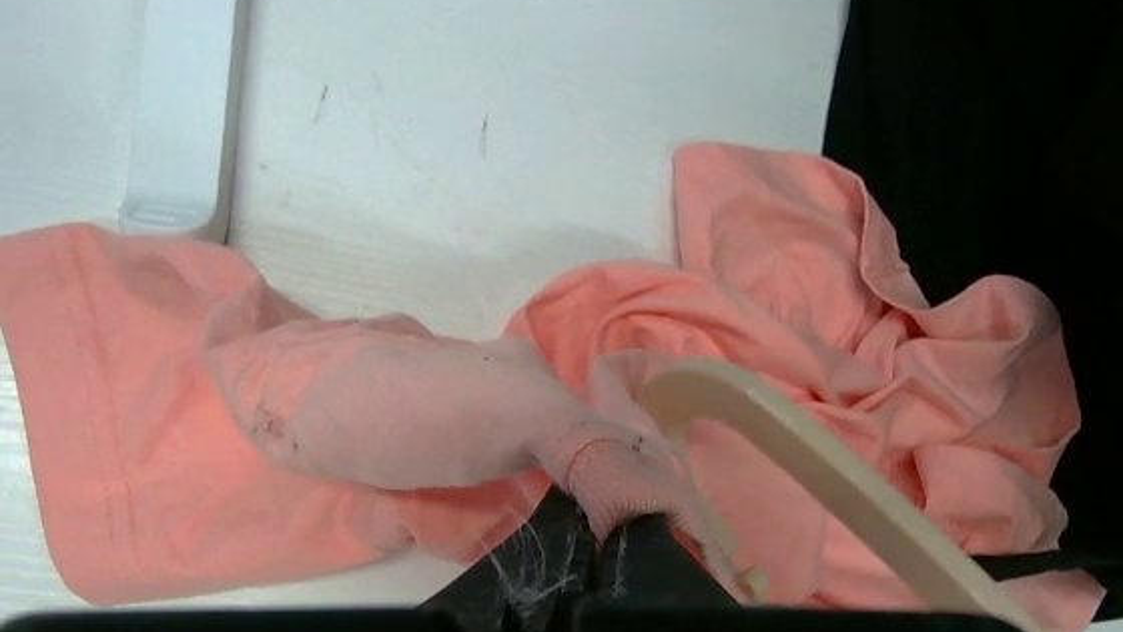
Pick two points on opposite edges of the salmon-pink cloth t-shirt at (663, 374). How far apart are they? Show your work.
Actual size ≈ 41.4 cm
Edges: (18, 370), (1072, 378)
Size in pixels = √((1072 − 18)² + (378 − 370)²) = 1054 px
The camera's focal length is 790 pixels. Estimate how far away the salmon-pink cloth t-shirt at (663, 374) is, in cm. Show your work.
Distance from the camera = focal length × actual size / size in pixels = 790 × 41.4 / 1054 = 31.0 cm
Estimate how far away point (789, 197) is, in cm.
35.3
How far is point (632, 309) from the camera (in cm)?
29.8
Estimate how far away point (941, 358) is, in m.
0.344
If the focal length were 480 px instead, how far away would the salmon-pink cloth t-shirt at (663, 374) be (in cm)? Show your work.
Distance from the camera = focal length × actual size / size in pixels = 480 × 41.4 / 1054 = 18.9 cm
